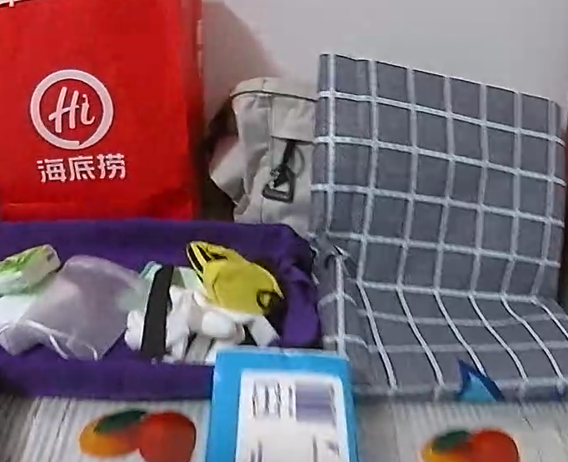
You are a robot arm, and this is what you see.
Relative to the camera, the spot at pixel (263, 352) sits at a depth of 0.33 meters.
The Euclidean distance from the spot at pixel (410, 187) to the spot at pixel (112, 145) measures 0.29 meters.
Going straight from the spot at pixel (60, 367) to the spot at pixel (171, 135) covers 0.25 meters.
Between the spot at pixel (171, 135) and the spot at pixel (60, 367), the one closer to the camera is the spot at pixel (60, 367).
